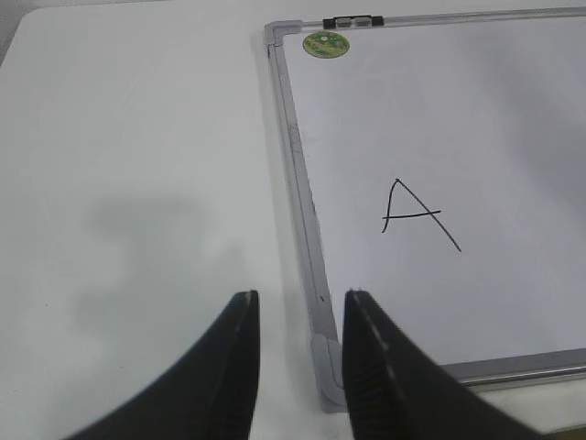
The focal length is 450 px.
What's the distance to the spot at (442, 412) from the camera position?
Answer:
Around 6.8 cm
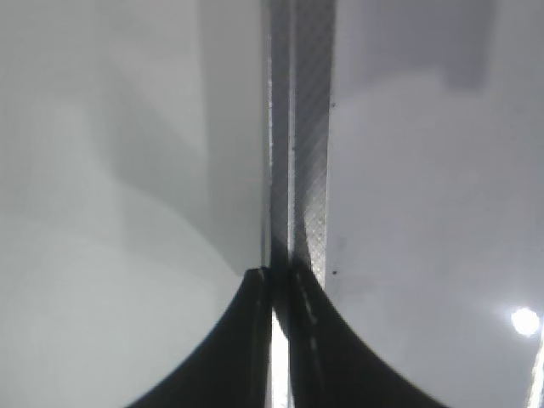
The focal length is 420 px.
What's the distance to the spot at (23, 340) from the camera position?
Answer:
Around 12.2 cm
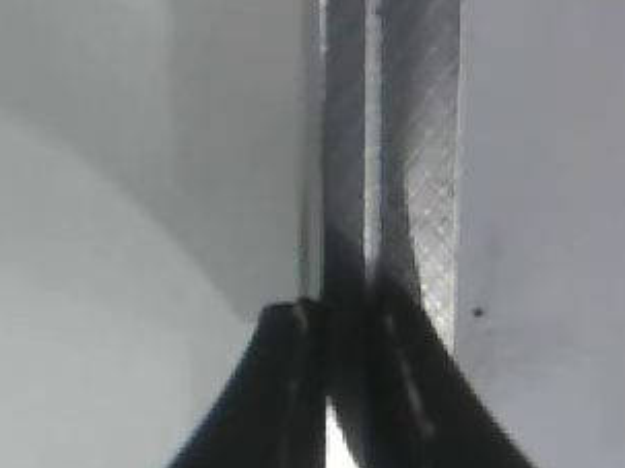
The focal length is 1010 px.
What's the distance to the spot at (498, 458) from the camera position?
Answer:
Around 8.7 cm
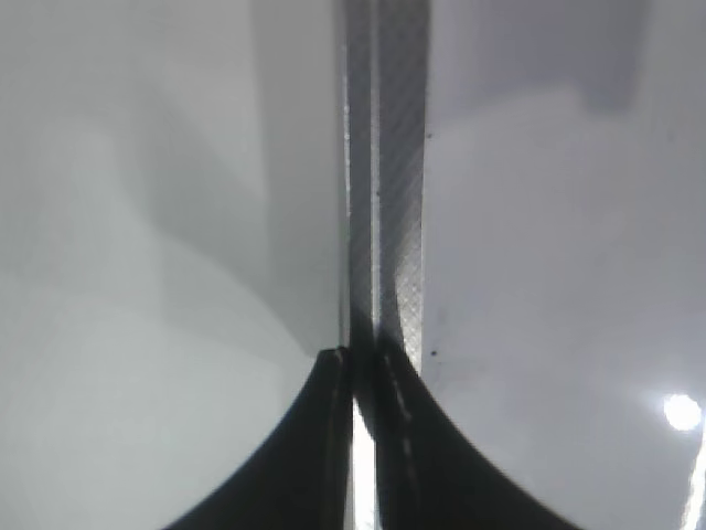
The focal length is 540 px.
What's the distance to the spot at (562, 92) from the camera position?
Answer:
Around 10.5 cm
